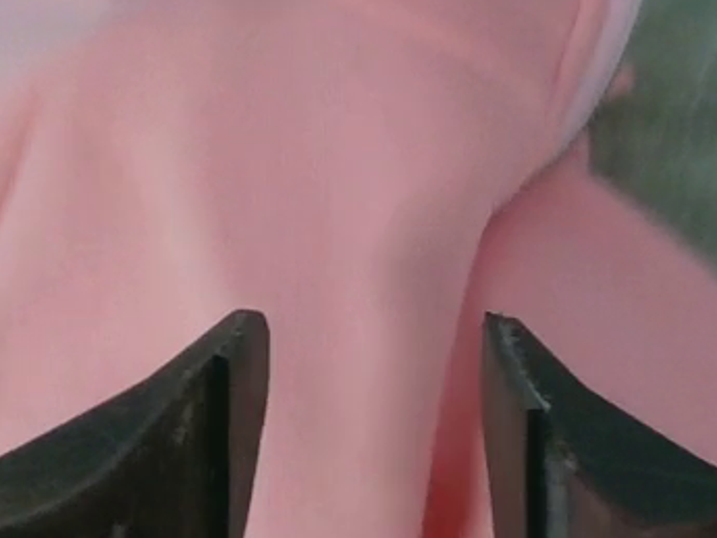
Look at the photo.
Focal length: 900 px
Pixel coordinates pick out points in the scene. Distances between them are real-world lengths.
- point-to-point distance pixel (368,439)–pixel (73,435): 0.108 metres
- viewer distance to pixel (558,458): 0.086 metres
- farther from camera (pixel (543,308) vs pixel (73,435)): Pixel (543,308)
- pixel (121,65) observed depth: 0.241 metres
